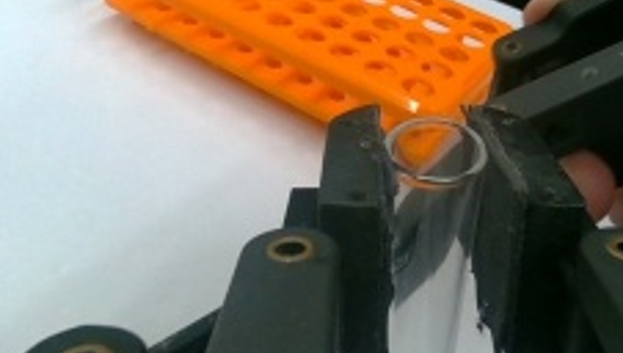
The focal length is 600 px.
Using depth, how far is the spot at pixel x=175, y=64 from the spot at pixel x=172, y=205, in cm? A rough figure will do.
12 cm
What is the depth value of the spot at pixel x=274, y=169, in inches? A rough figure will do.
12 in
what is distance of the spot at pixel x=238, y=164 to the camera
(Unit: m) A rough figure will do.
0.31 m
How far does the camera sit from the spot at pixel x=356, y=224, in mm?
78 mm
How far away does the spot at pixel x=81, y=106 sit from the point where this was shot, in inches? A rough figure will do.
13 in
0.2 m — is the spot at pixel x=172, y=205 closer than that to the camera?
No
